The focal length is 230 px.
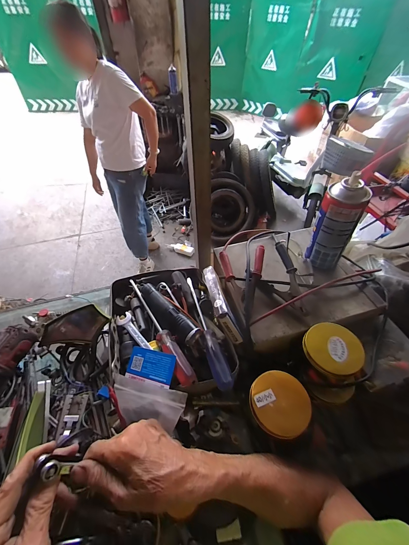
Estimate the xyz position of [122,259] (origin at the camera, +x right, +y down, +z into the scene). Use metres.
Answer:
(-0.712, -0.114, 2.011)

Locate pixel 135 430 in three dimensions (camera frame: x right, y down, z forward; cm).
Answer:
(-7.9, 18.1, 26.5)

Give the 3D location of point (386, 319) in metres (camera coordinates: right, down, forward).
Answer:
(0.326, 0.084, 0.414)

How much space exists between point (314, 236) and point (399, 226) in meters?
0.280

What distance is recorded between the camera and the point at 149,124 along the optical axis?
52.32 inches

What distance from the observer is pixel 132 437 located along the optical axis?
9.99 inches

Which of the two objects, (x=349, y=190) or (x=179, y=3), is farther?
(x=179, y=3)

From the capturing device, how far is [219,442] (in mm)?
340

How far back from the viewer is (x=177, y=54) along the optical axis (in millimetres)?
2170

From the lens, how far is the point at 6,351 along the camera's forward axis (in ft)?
1.246

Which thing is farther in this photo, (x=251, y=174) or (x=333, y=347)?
(x=251, y=174)

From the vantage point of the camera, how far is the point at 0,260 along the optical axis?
2124 mm

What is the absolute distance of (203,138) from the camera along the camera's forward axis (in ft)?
1.216

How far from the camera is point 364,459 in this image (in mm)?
435

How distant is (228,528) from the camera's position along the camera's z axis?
29.5cm

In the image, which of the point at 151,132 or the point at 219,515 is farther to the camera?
the point at 151,132

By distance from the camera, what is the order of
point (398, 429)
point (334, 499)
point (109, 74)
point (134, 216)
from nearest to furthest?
point (334, 499) < point (398, 429) < point (109, 74) < point (134, 216)

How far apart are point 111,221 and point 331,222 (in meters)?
2.379

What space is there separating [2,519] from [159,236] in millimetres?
2150

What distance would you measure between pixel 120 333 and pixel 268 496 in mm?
316

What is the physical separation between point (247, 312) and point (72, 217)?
103.32 inches

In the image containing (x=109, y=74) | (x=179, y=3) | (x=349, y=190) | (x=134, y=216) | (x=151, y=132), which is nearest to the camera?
(x=349, y=190)

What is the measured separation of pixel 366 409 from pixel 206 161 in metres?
0.557
